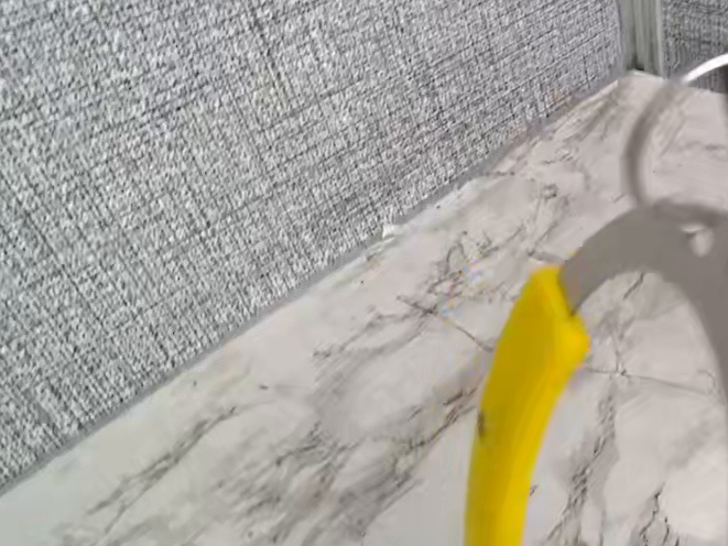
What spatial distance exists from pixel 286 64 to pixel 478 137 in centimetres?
21.0

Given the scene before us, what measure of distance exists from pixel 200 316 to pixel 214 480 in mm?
166

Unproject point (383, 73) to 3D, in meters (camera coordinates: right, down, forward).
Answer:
(0.025, -0.165, 0.676)

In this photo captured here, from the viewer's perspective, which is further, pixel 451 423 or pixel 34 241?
pixel 34 241

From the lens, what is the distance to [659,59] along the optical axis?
810 millimetres

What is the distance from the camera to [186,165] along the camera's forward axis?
2.008 ft

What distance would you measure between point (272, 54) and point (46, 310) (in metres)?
0.235

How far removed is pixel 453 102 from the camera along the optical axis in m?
0.722

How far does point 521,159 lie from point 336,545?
39.7 cm

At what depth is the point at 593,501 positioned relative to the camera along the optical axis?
40.0 cm

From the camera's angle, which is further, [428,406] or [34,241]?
[34,241]

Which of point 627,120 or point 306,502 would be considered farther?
point 627,120

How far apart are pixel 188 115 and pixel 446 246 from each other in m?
0.213

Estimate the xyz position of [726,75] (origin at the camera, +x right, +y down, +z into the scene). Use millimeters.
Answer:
(43, -22, 80)

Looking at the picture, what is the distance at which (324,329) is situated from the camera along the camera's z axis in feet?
1.953

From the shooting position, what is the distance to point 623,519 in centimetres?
38.5

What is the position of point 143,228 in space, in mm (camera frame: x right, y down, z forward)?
(-149, -30, 611)

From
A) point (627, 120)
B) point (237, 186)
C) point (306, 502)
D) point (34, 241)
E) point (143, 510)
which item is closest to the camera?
point (306, 502)

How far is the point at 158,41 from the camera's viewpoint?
1.889 feet

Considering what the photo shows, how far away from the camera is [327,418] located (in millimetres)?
520

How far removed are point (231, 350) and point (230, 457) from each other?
10.5 cm

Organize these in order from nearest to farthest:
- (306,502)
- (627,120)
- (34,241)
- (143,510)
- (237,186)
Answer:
(306,502) < (143,510) < (34,241) < (237,186) < (627,120)

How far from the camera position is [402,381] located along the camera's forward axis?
523 millimetres
